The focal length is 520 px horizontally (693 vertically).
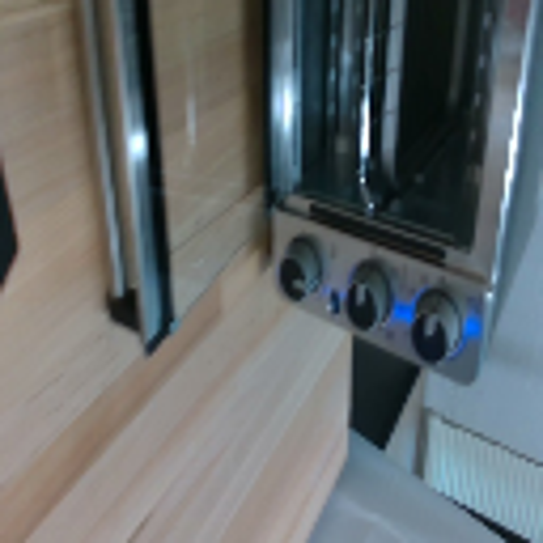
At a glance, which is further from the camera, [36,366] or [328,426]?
[328,426]

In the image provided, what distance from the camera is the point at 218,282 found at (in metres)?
0.470

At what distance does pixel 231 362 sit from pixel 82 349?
186 millimetres

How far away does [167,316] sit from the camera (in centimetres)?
35.4

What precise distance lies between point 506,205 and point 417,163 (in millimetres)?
130

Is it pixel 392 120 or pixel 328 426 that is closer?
pixel 392 120

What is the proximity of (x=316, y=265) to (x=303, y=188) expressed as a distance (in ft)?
0.182

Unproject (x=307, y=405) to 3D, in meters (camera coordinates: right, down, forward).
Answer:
(0.047, 0.135, 0.697)

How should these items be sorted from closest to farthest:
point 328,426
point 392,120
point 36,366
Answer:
point 36,366 → point 392,120 → point 328,426

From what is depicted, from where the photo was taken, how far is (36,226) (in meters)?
0.303

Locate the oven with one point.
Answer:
(383, 129)

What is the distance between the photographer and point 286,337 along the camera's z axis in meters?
0.608

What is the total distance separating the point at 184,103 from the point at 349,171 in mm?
188

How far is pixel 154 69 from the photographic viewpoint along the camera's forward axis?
0.303 metres

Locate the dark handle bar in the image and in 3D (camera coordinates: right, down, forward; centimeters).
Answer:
[125,193], at (-8.8, -3.4, 31.3)

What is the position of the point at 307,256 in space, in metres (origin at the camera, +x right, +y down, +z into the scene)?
(0.031, -0.009, 0.465)

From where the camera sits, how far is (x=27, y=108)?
0.940 ft

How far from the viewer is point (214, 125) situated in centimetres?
40.8

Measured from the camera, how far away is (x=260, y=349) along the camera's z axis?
0.561 meters
